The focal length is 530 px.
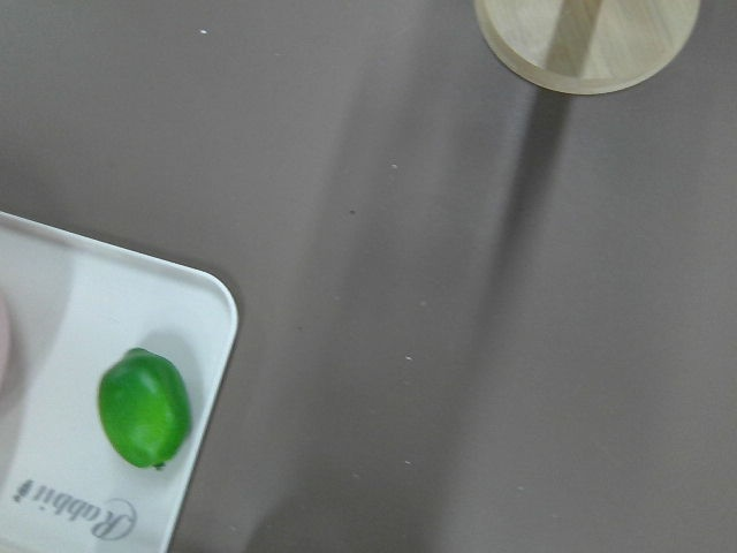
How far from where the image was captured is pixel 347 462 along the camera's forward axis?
1.111 ft

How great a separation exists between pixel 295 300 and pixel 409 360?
3.39 inches

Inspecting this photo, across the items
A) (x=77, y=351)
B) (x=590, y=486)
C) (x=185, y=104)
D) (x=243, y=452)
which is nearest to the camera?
(x=590, y=486)

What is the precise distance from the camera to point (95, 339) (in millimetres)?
369

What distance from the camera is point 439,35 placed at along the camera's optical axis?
379 millimetres

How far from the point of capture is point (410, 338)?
1.138ft

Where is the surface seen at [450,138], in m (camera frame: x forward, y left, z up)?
(0.366, -0.056, 0.093)

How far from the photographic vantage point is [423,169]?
0.364 m

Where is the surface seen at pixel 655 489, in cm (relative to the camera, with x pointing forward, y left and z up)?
(31.7, -17.0, -12.8)

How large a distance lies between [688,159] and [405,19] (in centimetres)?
21.5

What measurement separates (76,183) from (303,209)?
0.174 m

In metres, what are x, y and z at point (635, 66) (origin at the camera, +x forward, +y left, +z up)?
(0.354, -0.177, 0.139)

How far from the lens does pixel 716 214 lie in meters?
0.338

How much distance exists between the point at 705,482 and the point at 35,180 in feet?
1.629

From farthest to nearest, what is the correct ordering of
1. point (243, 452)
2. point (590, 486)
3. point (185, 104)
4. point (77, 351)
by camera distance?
point (185, 104) > point (77, 351) > point (243, 452) > point (590, 486)

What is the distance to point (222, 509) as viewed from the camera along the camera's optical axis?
0.342 m

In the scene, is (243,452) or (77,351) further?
(77,351)

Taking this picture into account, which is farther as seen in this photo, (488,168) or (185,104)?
(185,104)

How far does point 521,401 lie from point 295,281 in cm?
16.6

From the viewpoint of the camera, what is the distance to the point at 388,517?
33.0cm

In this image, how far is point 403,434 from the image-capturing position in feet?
1.108

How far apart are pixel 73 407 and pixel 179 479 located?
91 millimetres
